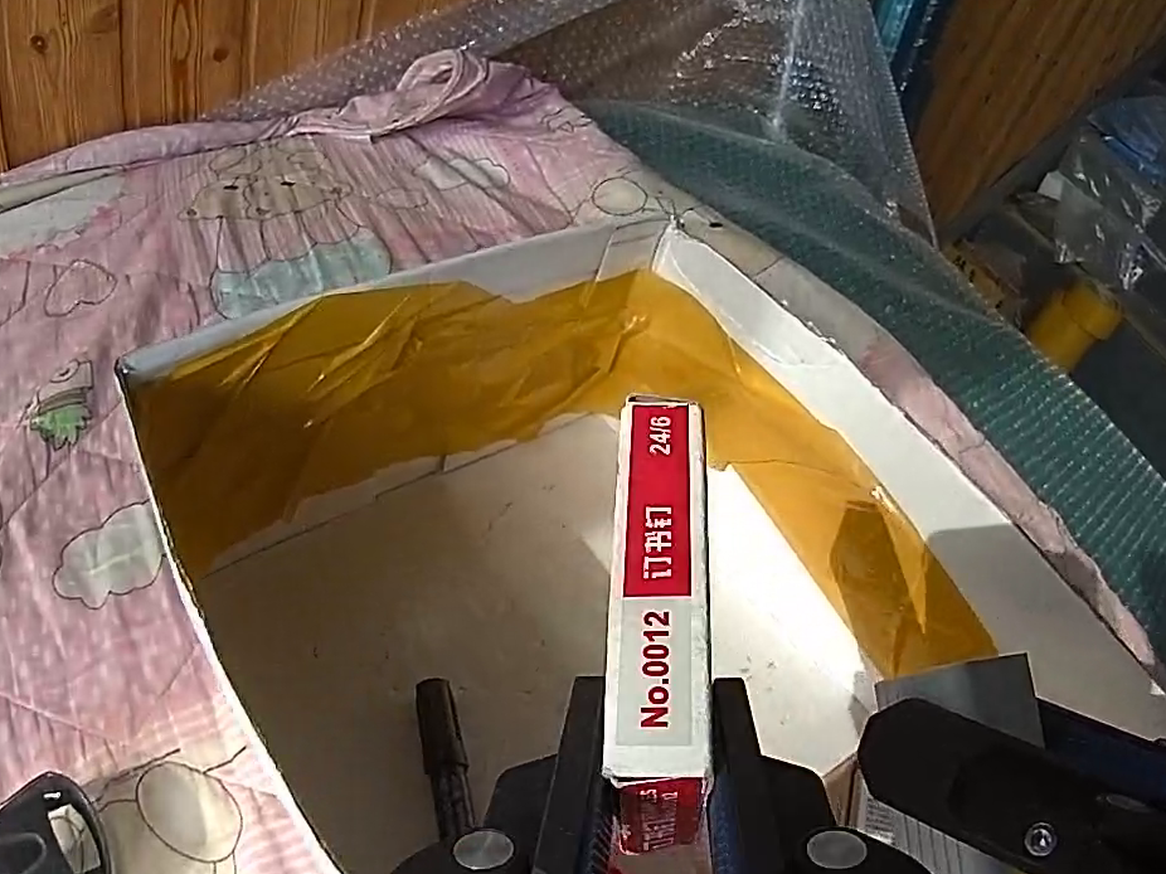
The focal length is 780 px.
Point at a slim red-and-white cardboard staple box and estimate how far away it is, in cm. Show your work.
Position in the image: (660, 605)
Endpoints: (609, 623), (710, 625)
Apparent size = sqrt((710 - 609)**2 + (625 - 623)**2) = 101 px
Physical size ~ 1.4 cm
Depth = focal length * physical size / apparent size = 780 * 1.4 / 101 = 10.8 cm
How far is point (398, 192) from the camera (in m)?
0.467
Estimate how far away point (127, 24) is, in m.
0.344
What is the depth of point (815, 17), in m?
0.641
